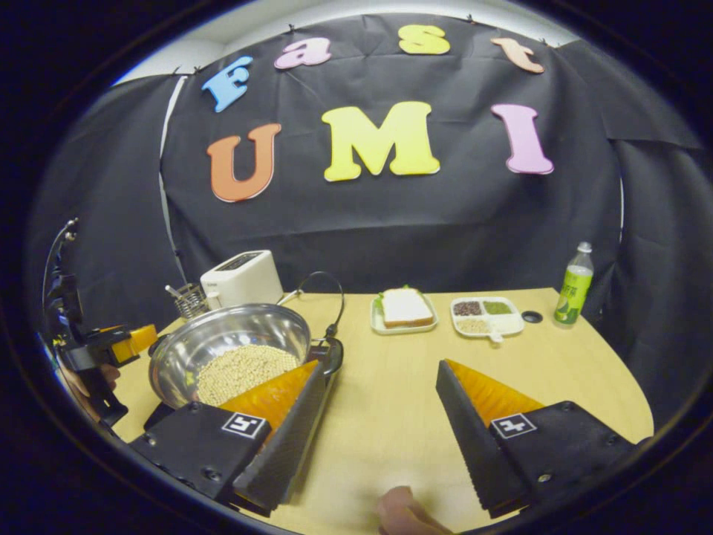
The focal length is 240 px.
Check which of the spot at 240,292 and the spot at 379,257 is farther from the camera. the spot at 379,257
Judging from the image, how far is the spot at 240,292 from the spot at 205,158? 63 centimetres
Distance of the spot at 486,197 from camera < 43 centimetres? (Y/N) N
How far away from the viewer does the spot at 521,274 sit? 68 centimetres
What's the distance from my viewpoint to the spot at 448,224? 68 centimetres
How far off is the spot at 521,274 from the spot at 448,224? 33 centimetres
How far away does the spot at 205,158 sit from the point where this was shot? 68 centimetres
